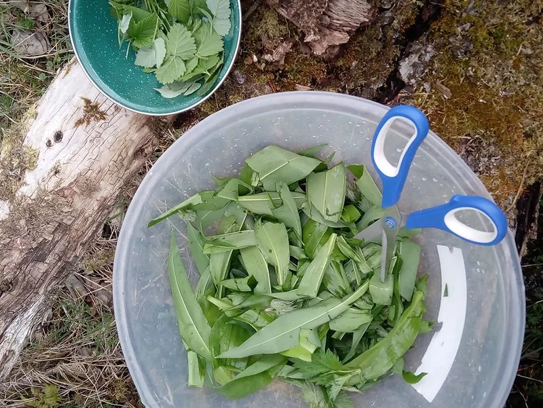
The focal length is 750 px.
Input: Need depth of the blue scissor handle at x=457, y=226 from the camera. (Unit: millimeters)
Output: 651 millimeters.
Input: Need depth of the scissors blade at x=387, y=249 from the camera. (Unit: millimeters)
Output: 731 millimeters.
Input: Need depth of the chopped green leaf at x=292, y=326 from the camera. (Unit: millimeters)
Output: 742 millimeters.
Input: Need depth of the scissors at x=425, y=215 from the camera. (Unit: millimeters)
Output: 659 millimeters.
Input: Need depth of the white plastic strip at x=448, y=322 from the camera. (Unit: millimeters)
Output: 784 millimeters.
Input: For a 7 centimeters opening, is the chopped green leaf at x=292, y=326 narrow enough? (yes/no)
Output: Yes.
